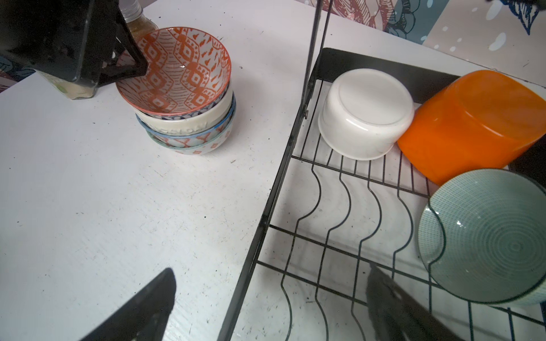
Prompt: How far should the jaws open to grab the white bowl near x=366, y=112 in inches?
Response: 3.7 in

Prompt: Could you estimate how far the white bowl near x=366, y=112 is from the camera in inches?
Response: 8.6 in

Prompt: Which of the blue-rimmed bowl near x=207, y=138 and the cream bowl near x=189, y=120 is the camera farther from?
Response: the blue-rimmed bowl

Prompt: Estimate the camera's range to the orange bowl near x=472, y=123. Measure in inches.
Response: 7.3 in

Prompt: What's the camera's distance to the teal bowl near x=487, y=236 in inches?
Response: 7.1 in

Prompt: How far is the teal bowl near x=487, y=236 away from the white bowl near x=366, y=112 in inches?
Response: 6.2 in

